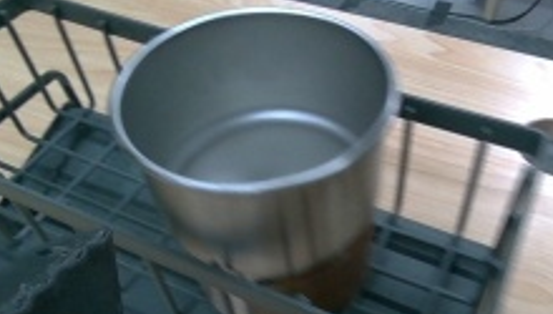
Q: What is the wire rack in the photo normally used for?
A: It is normally used for holding or draining dishes and other items.
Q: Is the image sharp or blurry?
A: The image is rather blurry, with soft edges and little fine detail.
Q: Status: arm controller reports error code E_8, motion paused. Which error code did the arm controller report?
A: Error code E_8
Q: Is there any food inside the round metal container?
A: No, the metal container is empty.
Q: In this picture, how far from the camera is the spot at x=340, y=267?
A: about 7 inches
Q: Distance of the steel cup seen at x=255, y=146 from the lens?
A: about 8 inches
Q: Tell me how far into the scene the spot at x=483, y=224 sits, measured from the camera.
A: about 11 inches
Q: What's the camera depth reading for the spot at x=335, y=209?
A: about 6 inches
